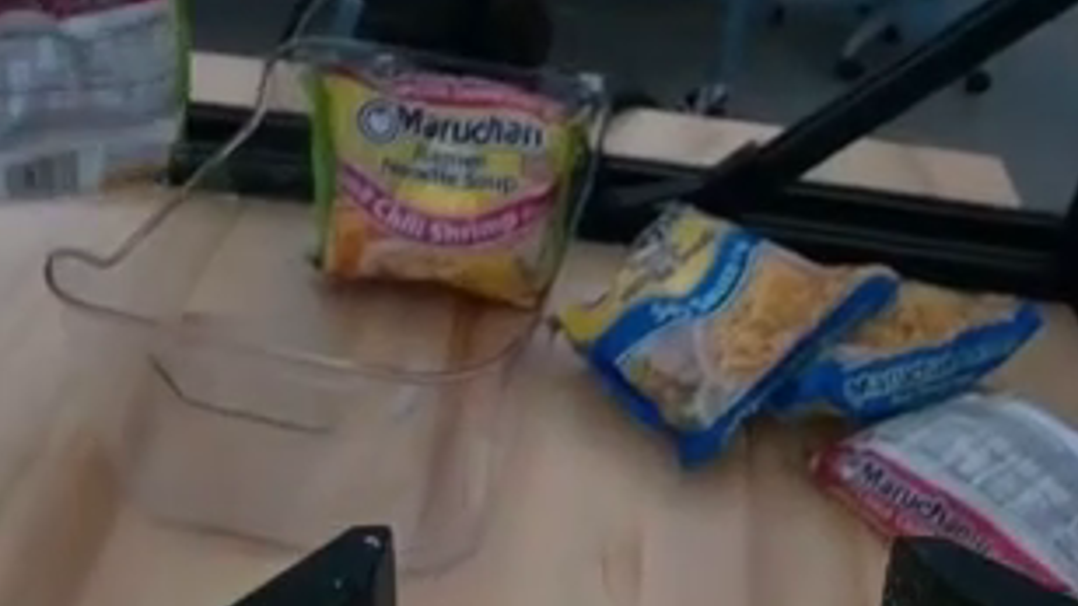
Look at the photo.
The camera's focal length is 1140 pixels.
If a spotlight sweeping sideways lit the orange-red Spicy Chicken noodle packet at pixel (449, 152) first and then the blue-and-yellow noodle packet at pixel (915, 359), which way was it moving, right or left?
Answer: right
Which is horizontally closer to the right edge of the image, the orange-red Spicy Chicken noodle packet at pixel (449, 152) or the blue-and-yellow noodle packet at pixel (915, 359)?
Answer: the blue-and-yellow noodle packet
